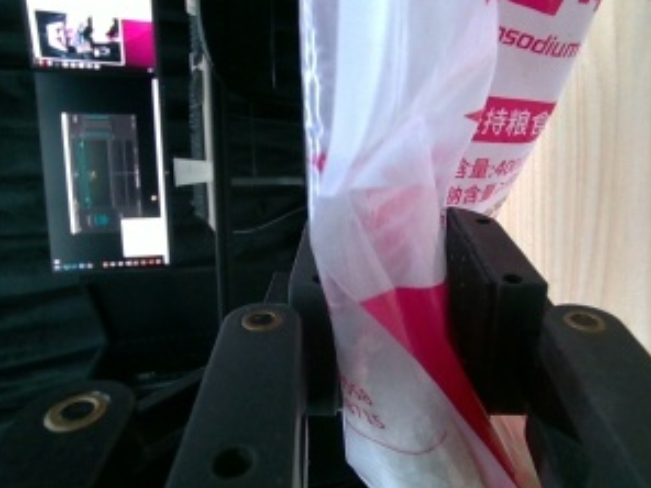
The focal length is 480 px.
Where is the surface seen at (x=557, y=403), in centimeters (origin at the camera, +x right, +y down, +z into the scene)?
(3.2, 2.2, 6.3)

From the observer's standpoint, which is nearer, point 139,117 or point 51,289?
point 139,117

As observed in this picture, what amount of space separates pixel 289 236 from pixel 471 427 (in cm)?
198.5

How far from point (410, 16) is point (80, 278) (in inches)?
82.30

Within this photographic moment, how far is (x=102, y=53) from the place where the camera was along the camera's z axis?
1.803 m

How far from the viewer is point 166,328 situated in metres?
2.015

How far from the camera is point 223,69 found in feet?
3.686

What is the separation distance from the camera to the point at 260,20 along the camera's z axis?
1159 mm

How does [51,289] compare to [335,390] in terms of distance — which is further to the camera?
[51,289]

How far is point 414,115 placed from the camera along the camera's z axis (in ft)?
0.238

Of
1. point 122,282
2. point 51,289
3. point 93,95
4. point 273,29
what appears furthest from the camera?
point 51,289

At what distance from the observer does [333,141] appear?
77 millimetres

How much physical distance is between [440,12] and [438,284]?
43 millimetres

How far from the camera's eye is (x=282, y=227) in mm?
1997

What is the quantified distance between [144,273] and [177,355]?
0.366 metres

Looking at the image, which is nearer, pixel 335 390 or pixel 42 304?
pixel 335 390

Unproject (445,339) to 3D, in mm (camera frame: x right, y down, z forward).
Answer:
(20, 16, 78)

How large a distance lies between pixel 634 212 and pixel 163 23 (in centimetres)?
193.4

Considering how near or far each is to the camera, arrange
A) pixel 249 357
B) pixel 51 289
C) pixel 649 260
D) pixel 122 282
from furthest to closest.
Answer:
1. pixel 51 289
2. pixel 122 282
3. pixel 649 260
4. pixel 249 357

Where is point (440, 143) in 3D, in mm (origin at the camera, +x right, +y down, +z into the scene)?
(19, -17, 78)

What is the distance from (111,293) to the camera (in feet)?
6.486

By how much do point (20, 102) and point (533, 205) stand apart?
2.304m

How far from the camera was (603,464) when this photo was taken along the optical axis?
0.163 ft
